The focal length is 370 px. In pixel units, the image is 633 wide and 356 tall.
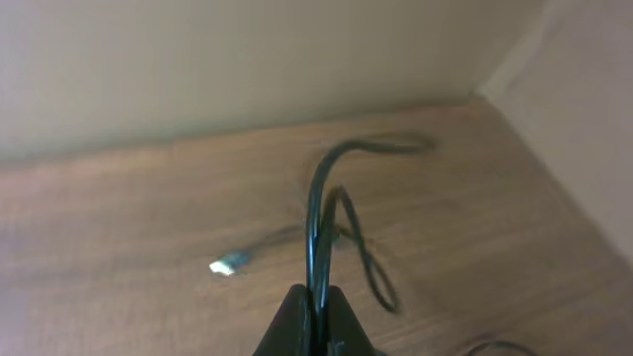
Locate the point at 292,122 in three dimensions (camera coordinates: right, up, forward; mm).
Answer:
(-26, 62, 417)

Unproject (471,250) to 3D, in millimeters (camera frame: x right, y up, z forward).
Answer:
(150, -70, 361)

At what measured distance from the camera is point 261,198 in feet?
1.139

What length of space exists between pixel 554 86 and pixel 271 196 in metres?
0.354

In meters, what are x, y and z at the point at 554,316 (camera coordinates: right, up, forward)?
(0.215, -0.124, 0.337)

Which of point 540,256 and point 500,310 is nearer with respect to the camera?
point 500,310

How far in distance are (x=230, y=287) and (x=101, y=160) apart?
0.551 feet

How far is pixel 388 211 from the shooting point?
37.0cm

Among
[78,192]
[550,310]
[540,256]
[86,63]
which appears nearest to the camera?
[86,63]

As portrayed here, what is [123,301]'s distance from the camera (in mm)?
272

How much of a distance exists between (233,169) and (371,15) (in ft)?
0.648

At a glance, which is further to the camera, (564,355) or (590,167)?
(590,167)

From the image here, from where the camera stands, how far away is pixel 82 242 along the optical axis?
0.290 meters

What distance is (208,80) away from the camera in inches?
13.16

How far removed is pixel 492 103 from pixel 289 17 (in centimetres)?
33.4

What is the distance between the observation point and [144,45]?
28.5cm

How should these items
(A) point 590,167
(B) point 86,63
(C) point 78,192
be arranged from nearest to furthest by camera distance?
(B) point 86,63 → (C) point 78,192 → (A) point 590,167

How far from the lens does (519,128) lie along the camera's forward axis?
1.582ft

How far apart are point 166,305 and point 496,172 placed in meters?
0.373

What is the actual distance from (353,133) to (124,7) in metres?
0.254

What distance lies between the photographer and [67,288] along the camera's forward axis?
268 millimetres

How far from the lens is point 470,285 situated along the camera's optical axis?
339 millimetres

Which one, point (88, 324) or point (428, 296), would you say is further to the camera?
point (428, 296)
